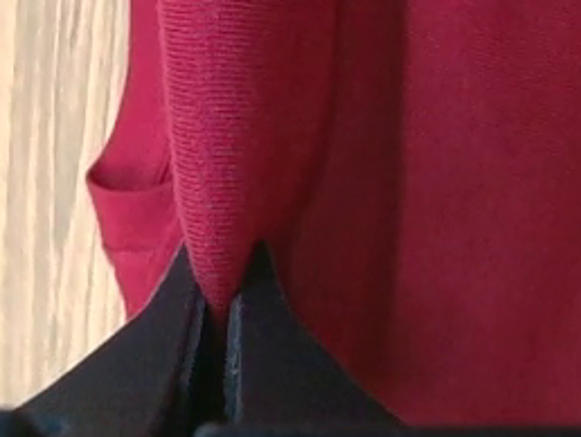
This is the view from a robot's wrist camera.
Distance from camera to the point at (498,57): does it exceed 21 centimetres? No.
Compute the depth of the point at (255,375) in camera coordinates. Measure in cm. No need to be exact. 9
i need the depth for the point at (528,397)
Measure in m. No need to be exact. 0.16
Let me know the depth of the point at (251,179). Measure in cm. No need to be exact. 12
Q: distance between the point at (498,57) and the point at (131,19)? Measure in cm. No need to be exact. 15
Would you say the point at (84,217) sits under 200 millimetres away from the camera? No.
